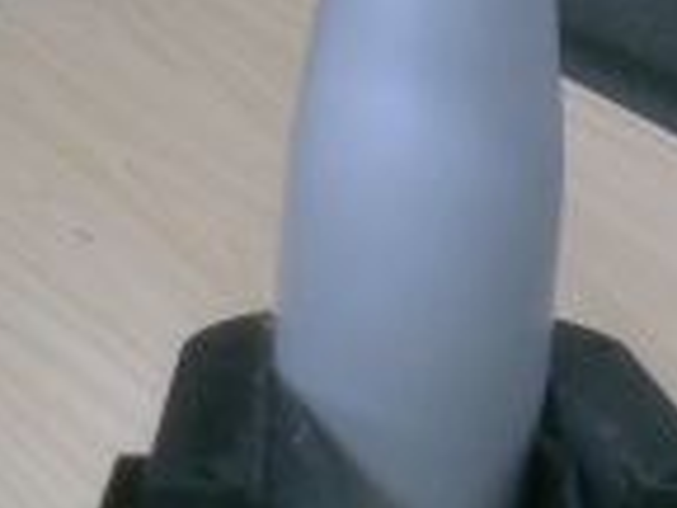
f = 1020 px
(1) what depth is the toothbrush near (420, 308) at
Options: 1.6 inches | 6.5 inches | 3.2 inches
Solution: 3.2 inches
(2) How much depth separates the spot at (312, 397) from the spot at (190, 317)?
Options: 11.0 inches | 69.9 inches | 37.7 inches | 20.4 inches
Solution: 11.0 inches
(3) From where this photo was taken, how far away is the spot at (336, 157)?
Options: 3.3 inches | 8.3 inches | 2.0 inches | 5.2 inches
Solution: 3.3 inches
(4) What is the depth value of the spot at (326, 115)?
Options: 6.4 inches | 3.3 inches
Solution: 3.3 inches
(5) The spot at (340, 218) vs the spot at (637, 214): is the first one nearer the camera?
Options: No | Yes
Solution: Yes
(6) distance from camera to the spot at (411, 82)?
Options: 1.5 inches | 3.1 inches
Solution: 3.1 inches
